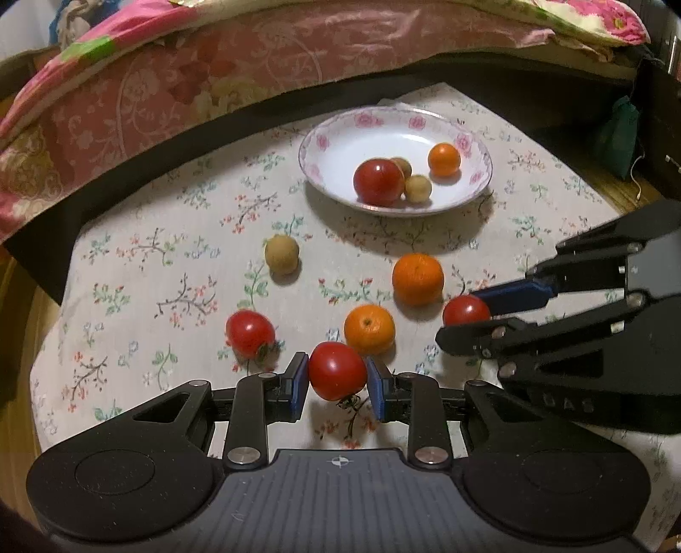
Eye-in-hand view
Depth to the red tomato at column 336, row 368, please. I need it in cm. roughly 13.9 centimeters
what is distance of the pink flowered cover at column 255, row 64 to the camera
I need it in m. roughly 0.288 meters
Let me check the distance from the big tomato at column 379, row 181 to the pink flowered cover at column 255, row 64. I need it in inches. roughly 8.6 inches
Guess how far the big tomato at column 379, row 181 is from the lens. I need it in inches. roughly 9.4 inches
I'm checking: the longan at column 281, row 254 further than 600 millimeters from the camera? no
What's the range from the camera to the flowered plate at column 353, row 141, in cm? roughly 32.3 centimeters
